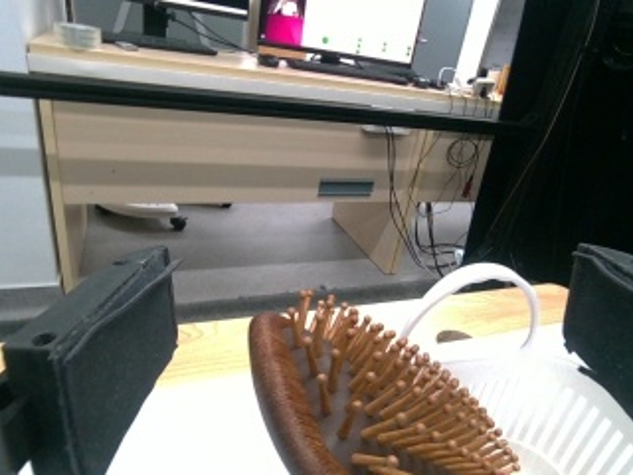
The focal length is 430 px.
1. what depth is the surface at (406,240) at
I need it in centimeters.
About 170.9cm.
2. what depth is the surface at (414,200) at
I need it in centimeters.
About 163.4cm.
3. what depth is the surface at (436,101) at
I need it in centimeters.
About 144.2cm.
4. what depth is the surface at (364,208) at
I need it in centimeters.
About 186.9cm.
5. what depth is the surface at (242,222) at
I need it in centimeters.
About 198.3cm.
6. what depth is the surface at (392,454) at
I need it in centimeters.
About 12.1cm.
